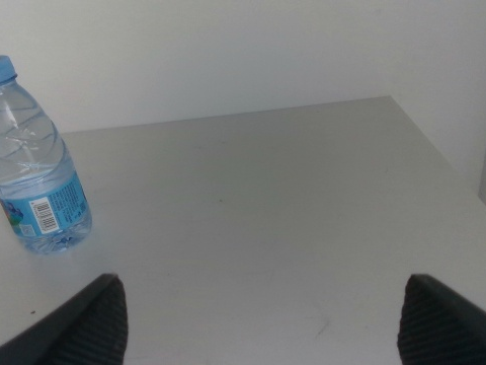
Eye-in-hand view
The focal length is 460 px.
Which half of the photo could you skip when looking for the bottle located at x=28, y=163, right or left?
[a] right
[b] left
a
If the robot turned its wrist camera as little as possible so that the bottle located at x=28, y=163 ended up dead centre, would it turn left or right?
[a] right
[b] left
b
